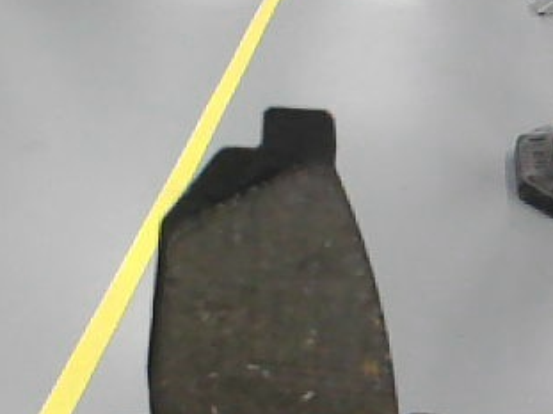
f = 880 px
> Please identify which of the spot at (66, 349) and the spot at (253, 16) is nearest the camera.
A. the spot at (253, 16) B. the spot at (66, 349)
B.
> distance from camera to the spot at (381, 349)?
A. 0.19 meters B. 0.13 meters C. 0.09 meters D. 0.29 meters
B.
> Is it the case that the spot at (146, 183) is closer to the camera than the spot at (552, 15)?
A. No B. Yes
B.
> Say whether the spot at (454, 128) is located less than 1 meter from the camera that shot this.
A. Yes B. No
B.
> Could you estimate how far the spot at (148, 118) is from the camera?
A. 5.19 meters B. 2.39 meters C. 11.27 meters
B.
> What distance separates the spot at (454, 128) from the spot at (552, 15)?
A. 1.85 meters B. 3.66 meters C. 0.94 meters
C.
